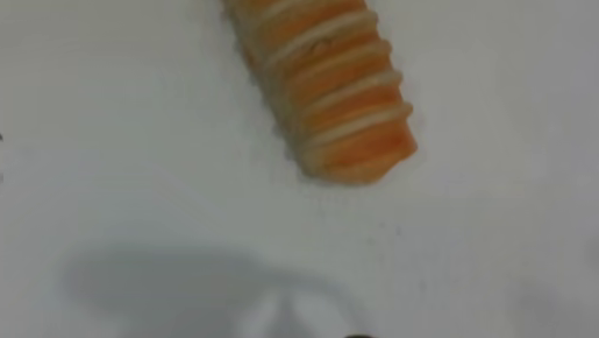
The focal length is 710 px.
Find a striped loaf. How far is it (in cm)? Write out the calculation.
Location: (305, 25)
Edges: (257, 77), (376, 24)
Size in pixels = √((376 - 257)² + (77 - 24)²) = 130 px
Physical size ≈ 5.8 cm
Distance from the camera = focal length · physical size / size in pixels = 710 · 5.8 / 130 = 31.7 cm
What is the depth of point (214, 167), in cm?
35.1
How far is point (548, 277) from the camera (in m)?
0.360
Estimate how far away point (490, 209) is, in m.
0.362
